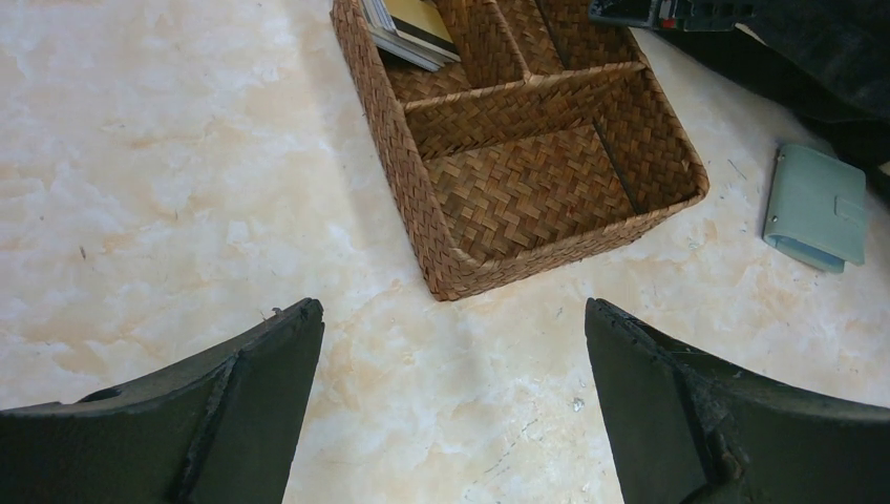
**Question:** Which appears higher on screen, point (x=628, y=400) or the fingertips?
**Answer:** The fingertips.

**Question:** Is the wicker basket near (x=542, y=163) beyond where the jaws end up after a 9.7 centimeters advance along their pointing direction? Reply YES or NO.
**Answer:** YES.

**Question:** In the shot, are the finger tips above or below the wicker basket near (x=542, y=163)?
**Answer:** Below.

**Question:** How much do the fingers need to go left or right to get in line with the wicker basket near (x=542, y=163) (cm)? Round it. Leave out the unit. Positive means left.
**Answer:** -7

